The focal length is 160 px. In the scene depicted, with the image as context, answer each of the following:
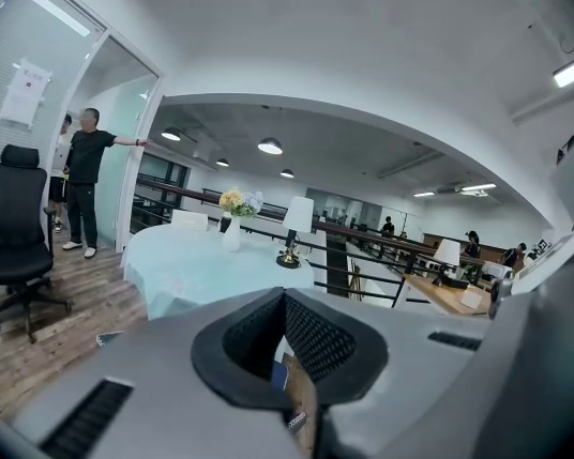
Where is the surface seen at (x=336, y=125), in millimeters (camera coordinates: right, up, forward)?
(1260, 2563, 3440)

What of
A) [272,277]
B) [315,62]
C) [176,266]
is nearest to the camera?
[176,266]

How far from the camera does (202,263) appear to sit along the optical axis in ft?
2.068

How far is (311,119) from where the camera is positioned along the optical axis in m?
3.406

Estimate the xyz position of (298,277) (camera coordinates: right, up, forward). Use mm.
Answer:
(54, -231, 765)

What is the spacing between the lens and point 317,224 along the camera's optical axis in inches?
57.03

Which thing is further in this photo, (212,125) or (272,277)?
(212,125)

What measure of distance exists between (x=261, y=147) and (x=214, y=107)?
2139 mm

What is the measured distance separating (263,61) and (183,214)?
6.060 feet

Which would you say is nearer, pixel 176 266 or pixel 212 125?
pixel 176 266

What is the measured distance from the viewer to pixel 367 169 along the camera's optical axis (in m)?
5.075

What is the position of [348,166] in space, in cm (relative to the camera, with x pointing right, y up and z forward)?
(215.0, 216.0, 512.9)

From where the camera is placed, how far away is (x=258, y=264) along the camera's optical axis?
797mm

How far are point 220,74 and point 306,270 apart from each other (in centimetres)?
224.2

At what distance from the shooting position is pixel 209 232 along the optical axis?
105.9 centimetres

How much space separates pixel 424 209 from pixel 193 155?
842.1 centimetres

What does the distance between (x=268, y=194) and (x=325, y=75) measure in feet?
14.229

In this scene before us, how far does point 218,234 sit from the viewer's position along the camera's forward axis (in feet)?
3.541

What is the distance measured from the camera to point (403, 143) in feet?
11.070

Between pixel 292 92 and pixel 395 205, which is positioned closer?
pixel 292 92

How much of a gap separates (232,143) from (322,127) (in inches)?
134.02

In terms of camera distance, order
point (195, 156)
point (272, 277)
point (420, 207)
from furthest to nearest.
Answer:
point (420, 207), point (195, 156), point (272, 277)

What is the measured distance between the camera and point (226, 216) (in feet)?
3.920
